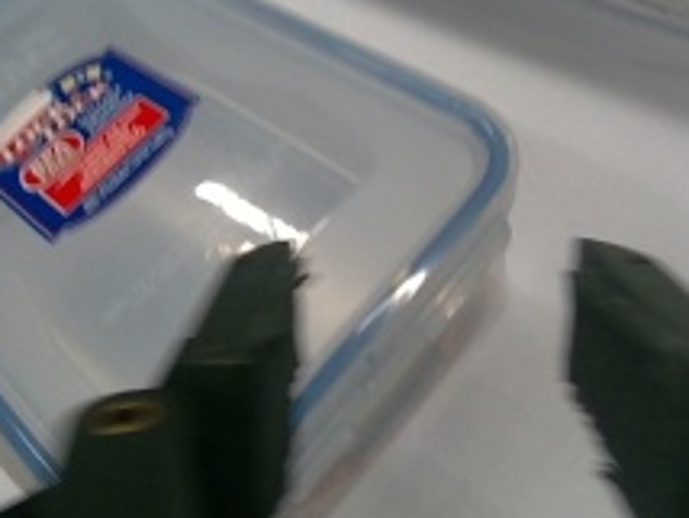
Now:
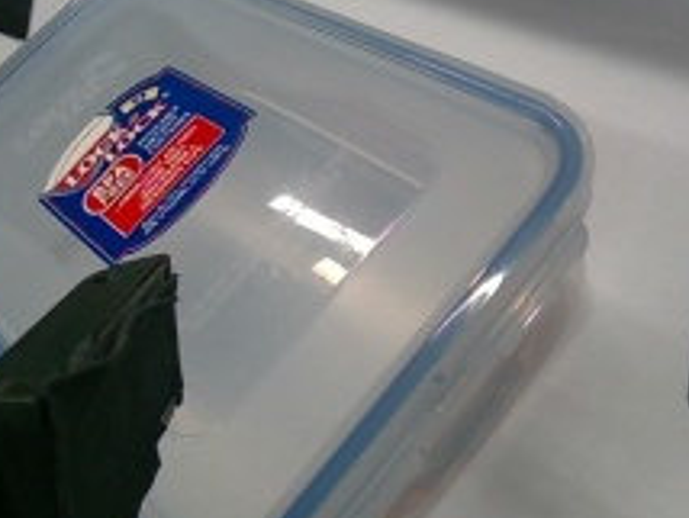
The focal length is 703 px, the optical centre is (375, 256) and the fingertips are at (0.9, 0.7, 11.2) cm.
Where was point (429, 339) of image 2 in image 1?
[360, 325]
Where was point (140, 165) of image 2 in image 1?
[80, 144]
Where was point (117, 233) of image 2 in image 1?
[57, 210]
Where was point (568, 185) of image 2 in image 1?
[494, 185]
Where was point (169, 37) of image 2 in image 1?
[111, 16]
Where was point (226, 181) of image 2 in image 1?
[169, 166]
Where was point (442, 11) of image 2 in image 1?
[379, 12]
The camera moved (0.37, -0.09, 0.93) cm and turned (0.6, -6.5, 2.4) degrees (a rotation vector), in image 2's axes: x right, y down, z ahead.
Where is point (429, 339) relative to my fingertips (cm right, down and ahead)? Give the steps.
Match in image 1: (360, 325)
Lens distortion: small
With the camera's turn undone = (360, 325) rotated by (-0.6, 6.5, -2.4) degrees = (443, 332)
Parallax in x = 443 - 429 = 14 px
Pixels from centre = 443 - 375 = 68 px
Depth = (focal length × move right - pixels from centre × move ahead) / parallax = (703 × 0.37 - 68 × 0.93) / 14 = (260.11 - 63.24) / 14 = 196.87 / 14 = 14.1 cm
Right of the camera = (x - centre x) × depth / focal length = (429 - 375) × 14.1 / 703 = 1.1 cm
Down from the camera = (y - centre y) × depth / focal length = (339 - 256) × 14.1 / 703 = 1.7 cm
From the fingertips = (right, down, depth) - fingertips = (1.1, 1.7, 14.1) - (0.9, 0.7, 11.2) = (0.2, 1.0, 2.9) cm
If I closed now, would that point be between the fingertips? no
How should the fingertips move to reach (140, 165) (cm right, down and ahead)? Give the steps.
Match in image 1: (80, 144)
Lens distortion: small
With the camera's turn undone = (80, 144) rotated by (-0.6, 6.5, -2.4) degrees = (166, 166)
Parallax in x = 166 - 140 = 26 px
Pixels from centre = 166 - 375 = -209 px
Depth = (focal length × move right - pixels from centre × move ahead) / parallax = (703 × 0.37 - (-209) × 0.93) / 26 = (260.11 - (-194.37)) / 26 = 454.48 / 26 = 17.5 cm
Right of the camera = (x - centre x) × depth / focal length = (140 - 375) × 17.5 / 703 = -5.8 cm
Down from the camera = (y - centre y) × depth / focal length = (165 - 256) × 17.5 / 703 = -2.3 cm
From the fingertips = (right, down, depth) - fingertips = (-5.8, -2.3, 17.5) - (0.9, 0.7, 11.2) = (-6.7, -3.0, 6.3) cm
If I closed now, would that point be between the fingertips? no
